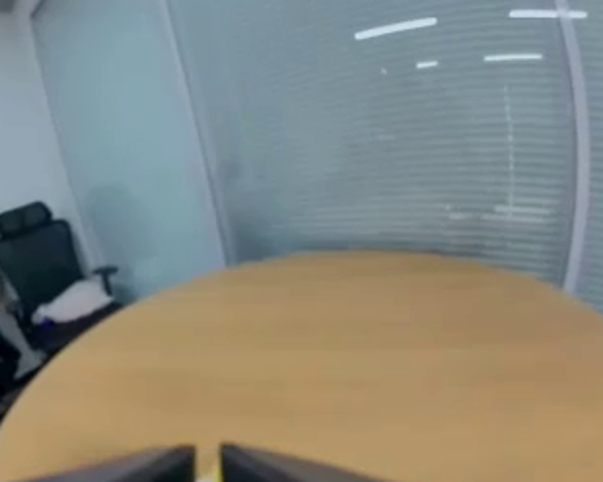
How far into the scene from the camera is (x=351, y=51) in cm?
75.4

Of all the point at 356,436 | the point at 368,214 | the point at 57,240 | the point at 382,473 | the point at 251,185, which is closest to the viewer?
the point at 382,473

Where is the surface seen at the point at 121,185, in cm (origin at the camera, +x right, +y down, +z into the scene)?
(-83.9, -30.7, 125.2)

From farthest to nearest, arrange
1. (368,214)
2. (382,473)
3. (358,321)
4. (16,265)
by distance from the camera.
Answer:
1. (16,265)
2. (368,214)
3. (358,321)
4. (382,473)

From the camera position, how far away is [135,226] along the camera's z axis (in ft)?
4.25

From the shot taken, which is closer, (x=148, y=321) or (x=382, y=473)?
(x=382, y=473)

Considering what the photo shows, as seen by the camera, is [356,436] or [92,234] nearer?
[356,436]

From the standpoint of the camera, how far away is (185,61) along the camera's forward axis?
93.6 centimetres

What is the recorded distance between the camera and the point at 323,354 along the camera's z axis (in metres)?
0.40

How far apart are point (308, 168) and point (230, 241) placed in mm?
401

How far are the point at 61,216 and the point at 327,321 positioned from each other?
183.5cm

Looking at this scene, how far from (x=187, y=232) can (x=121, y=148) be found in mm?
525

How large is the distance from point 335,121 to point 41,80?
178.7 centimetres

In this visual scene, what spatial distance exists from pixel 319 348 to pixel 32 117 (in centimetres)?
216.1

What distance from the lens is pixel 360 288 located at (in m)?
0.62

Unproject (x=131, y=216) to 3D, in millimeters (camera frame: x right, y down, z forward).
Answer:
(-815, -151, 1291)

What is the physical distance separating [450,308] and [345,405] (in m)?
0.30

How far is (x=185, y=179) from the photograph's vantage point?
1.08 m

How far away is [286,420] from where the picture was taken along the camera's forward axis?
27.9 cm

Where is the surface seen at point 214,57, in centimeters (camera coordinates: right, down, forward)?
(-23.9, -61.1, 89.4)

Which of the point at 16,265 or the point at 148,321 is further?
the point at 16,265

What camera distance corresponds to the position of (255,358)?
1.290ft

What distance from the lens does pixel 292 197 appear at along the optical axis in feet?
3.07
